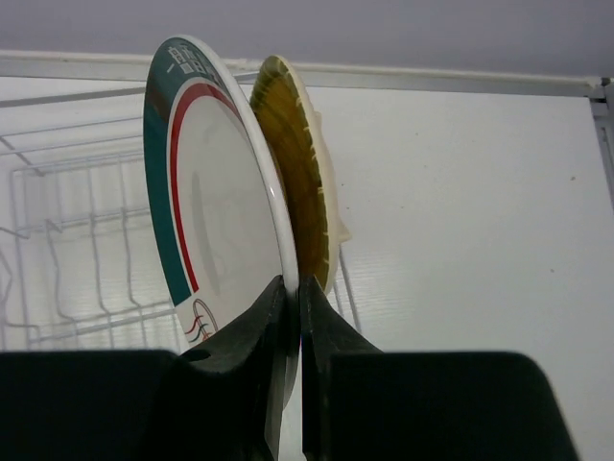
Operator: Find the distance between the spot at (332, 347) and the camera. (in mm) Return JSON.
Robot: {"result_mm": 78}
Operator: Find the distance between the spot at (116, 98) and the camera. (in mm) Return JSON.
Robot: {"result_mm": 442}
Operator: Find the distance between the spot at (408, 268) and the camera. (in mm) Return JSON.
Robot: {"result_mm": 457}
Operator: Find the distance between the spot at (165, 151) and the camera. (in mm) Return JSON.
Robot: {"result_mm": 233}
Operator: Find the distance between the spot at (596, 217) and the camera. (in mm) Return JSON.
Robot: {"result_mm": 520}
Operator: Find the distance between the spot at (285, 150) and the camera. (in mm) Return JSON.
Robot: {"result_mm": 226}
